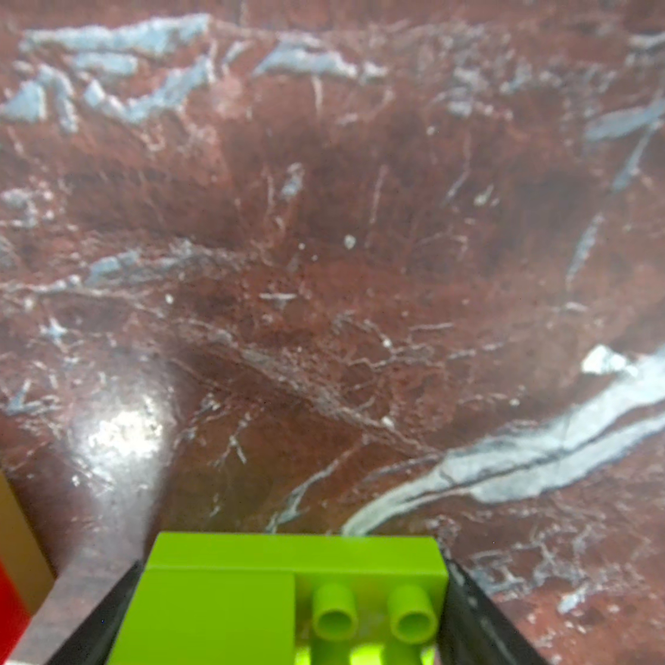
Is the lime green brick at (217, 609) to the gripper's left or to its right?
left
